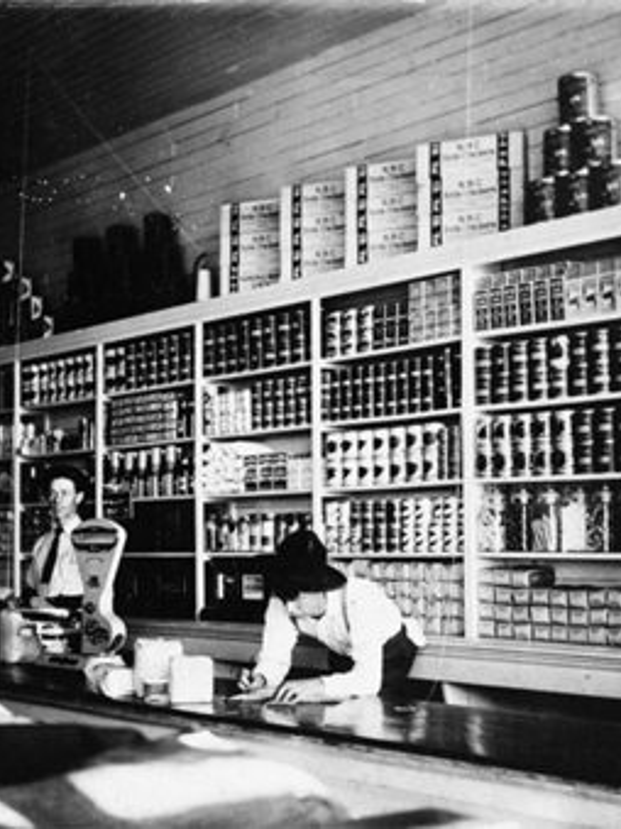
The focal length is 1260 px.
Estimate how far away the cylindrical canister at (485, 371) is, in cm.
489.5
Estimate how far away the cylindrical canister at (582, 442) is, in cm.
455.1
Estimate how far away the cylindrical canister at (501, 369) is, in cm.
483.6
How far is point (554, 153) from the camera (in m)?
4.762
